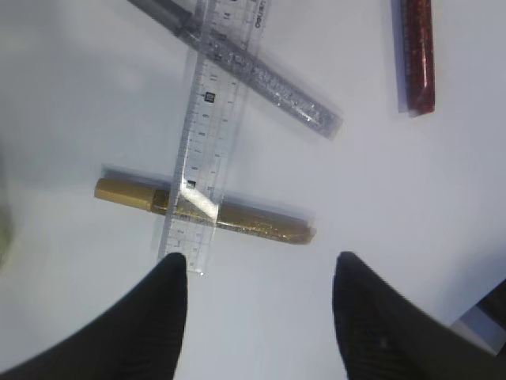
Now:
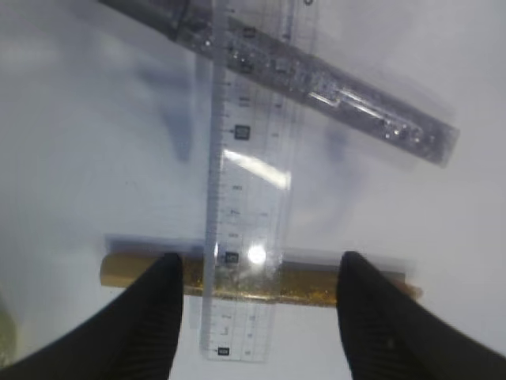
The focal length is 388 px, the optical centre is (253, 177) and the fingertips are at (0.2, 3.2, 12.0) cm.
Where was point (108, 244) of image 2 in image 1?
[104, 171]
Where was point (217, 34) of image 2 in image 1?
[203, 35]
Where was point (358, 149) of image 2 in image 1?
[280, 122]
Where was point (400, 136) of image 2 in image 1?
[304, 116]
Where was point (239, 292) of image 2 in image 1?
[192, 214]
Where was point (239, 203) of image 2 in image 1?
[201, 146]
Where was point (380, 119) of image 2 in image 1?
[294, 103]
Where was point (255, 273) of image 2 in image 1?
[204, 201]
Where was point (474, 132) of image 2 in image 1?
[351, 121]
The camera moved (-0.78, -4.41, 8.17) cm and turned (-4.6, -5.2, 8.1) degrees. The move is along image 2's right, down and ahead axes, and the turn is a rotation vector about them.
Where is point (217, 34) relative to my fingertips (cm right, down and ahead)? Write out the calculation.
Match in image 1: (203, 35)
Lens distortion: small
Corrected for the turn = (203, 35) rotated by (4.6, 5.2, -8.1) degrees = (215, 7)
Shift in y = 7 - 34 = -27 px
Pixels from centre = 7 - 177 = -170 px
Depth = (focal length * move down - pixels from centre * move ahead) / shift = (388 * (-4.41) - (-170) * 8.17) / (-27) = (-1711.08 - (-1388.9)) / (-27) = -322.18 / (-27) = 11.9 cm
Right of the camera = (x - centre x) * depth / focal length = (217 - 253) * 11.9 / 388 = -1.1 cm
Down from the camera = (y - centre y) * depth / focal length = (34 - 177) * 11.9 / 388 = -4.4 cm
From the fingertips = (right, down, depth) - fingertips = (-1.1, -4.4, 11.9) - (0.2, 3.2, 12.0) = (-1.3, -7.6, -0.1) cm
Between the fingers? no
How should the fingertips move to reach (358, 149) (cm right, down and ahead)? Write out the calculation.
Match in image 1: (280, 122)
Lens distortion: small
Corrected for the turn = (280, 122) rotated by (4.6, 5.2, -8.1) degrees = (306, 83)
Shift in y = 83 - 149 = -66 px
Pixels from centre = 83 - 177 = -94 px
Depth = (focal length * move down - pixels from centre * move ahead) / shift = (388 * (-4.41) - (-94) * 8.17) / (-66) = (-1711.08 - (-767.98)) / (-66) = -943.1 / (-66) = 14.3 cm
Right of the camera = (x - centre x) * depth / focal length = (358 - 253) * 14.3 / 388 = 3.9 cm
Down from the camera = (y - centre y) * depth / focal length = (149 - 177) * 14.3 / 388 = -1.0 cm
From the fingertips = (right, down, depth) - fingertips = (3.9, -1.0, 14.3) - (0.2, 3.2, 12.0) = (3.7, -4.2, 2.3) cm
Between the fingers? no
